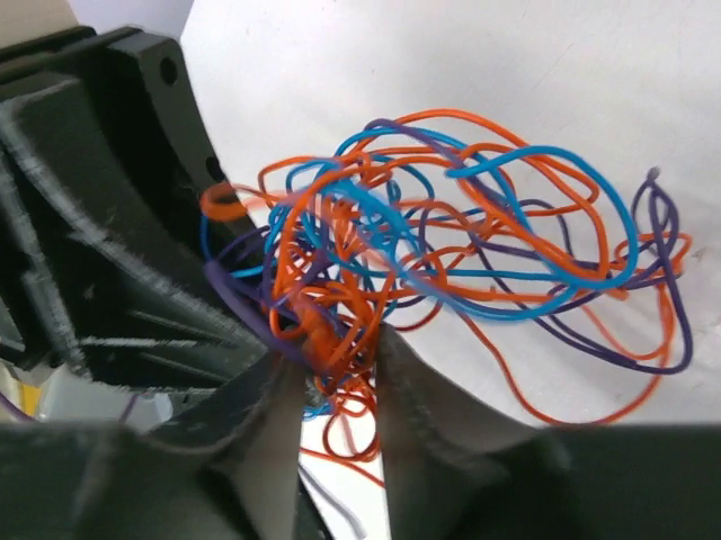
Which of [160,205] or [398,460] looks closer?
[398,460]

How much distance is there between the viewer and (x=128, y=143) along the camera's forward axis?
0.140 meters

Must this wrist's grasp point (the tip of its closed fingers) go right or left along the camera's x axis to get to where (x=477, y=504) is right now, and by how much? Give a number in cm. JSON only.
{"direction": "right", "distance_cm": 2.0}

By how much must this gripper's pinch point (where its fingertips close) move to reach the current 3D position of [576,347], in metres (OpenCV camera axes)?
(0.097, 0.015, 0.054)

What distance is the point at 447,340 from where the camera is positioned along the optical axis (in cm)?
24.8

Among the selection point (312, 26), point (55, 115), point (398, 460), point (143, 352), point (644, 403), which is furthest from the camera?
point (312, 26)

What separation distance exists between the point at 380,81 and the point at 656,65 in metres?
0.158

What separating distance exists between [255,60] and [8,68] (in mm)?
342

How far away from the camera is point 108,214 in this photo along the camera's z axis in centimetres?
12.2

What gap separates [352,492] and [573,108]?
23.2cm

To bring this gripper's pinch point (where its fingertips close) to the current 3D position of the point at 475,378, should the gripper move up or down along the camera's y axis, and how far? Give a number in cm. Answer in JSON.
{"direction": "down", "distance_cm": 3.5}

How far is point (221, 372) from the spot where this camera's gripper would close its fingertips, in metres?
0.044

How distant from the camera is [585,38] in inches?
8.59

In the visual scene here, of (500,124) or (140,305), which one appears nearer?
(140,305)

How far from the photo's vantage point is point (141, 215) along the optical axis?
0.130 m

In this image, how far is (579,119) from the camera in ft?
0.708

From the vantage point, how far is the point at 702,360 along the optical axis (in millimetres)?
173

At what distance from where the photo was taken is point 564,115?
221mm

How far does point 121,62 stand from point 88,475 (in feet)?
0.432

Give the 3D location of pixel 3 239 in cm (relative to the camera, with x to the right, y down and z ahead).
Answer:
(-10.1, -0.9, 13.1)

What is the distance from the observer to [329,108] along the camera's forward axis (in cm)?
34.0

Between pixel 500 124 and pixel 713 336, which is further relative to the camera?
pixel 500 124

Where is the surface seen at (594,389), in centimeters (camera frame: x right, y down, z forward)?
(9.3, 4.8, 19.7)

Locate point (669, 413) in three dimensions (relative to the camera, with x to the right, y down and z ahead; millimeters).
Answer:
(111, 52, 178)

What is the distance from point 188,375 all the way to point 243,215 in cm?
5.8

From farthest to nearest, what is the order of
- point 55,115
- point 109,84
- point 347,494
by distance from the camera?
point 347,494, point 109,84, point 55,115

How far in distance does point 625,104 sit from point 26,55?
212 mm
